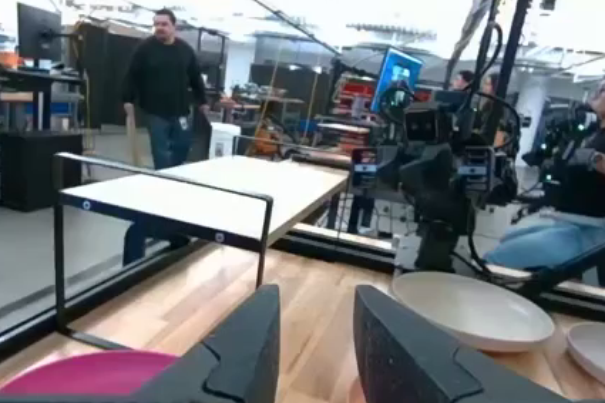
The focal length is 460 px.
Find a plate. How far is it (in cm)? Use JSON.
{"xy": [497, 322], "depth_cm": 59.2}
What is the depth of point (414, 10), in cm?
426.1
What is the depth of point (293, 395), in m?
0.41
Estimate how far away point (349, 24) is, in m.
4.38
